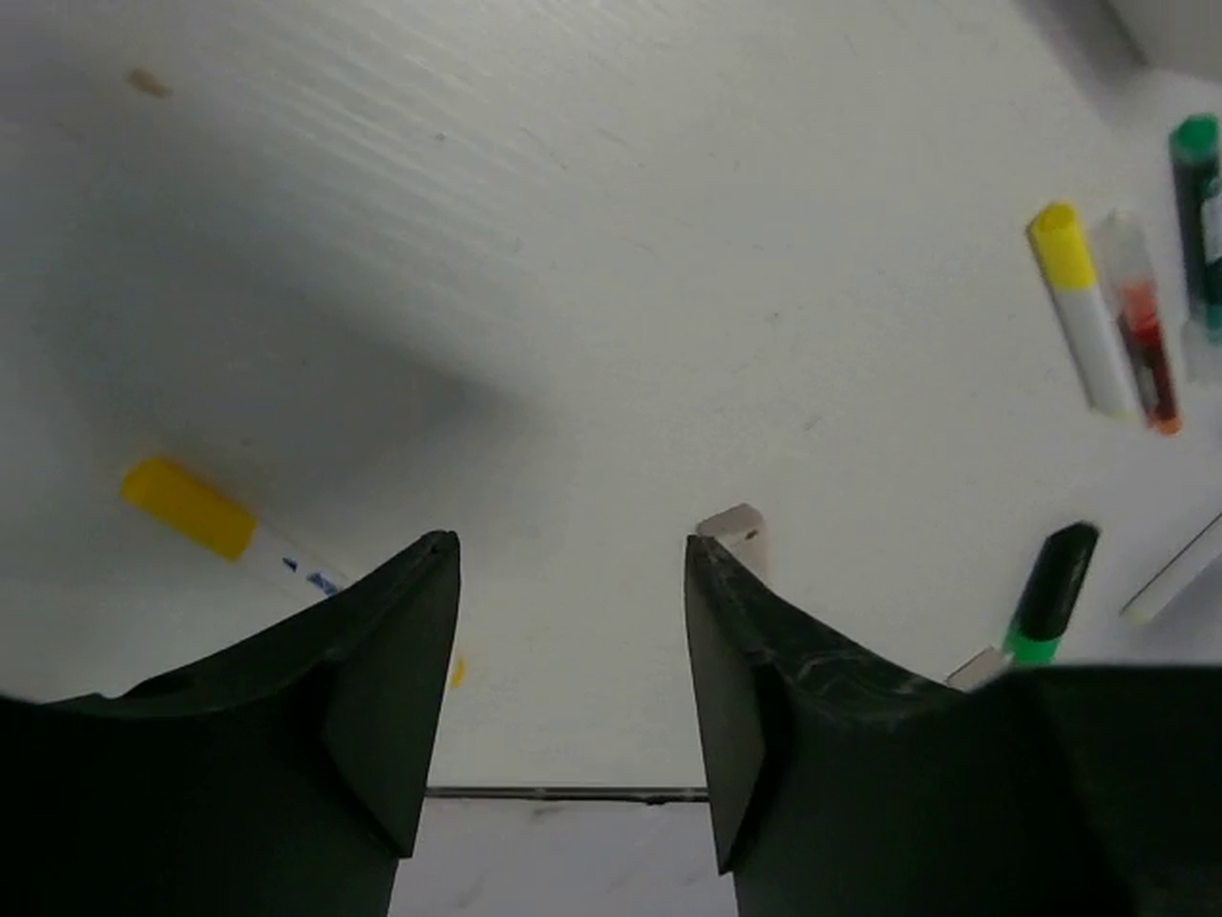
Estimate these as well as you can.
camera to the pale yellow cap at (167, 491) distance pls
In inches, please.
6.9 inches
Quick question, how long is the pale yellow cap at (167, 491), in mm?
33 millimetres
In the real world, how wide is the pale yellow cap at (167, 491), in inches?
0.5 inches
